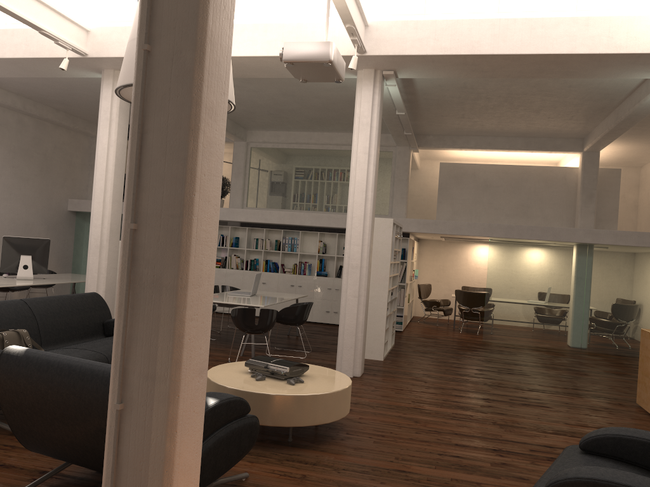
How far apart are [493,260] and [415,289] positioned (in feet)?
15.5

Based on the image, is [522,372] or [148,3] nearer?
[148,3]

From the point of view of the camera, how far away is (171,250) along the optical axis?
2935mm

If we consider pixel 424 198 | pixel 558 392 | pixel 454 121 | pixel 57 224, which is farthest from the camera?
pixel 424 198

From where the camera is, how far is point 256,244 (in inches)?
624

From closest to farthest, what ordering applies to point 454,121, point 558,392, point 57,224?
1. point 558,392
2. point 454,121
3. point 57,224

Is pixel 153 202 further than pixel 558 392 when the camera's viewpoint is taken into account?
No

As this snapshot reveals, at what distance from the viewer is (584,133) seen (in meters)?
13.8

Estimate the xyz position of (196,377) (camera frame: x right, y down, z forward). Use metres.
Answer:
(-0.71, 0.75, 3.13)

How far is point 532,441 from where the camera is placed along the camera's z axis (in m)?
6.45

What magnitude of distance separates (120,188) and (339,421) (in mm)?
6322

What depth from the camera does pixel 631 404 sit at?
28.2 ft

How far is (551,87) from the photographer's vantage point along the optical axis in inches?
410

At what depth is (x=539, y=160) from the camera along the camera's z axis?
58.0 feet

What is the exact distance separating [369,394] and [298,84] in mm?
6462

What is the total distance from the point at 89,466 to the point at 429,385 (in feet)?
19.4

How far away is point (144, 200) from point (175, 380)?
963 millimetres

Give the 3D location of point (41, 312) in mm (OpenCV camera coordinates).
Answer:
(-3604, 884, 7157)

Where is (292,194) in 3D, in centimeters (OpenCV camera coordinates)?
(-94, -142, 1624)

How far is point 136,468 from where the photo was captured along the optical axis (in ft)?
9.65

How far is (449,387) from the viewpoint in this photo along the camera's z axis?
29.1 feet

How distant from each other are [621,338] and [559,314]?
4.92 feet

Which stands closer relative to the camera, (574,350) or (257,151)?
(574,350)
